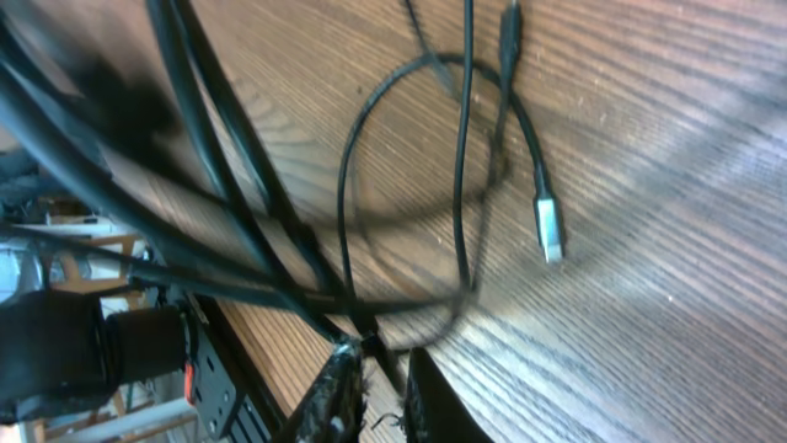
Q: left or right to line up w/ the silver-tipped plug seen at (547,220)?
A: right
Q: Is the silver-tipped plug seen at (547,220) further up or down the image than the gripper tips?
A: up
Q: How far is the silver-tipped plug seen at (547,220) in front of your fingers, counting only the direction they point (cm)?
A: 10.0
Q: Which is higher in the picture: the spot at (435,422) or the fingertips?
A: the fingertips
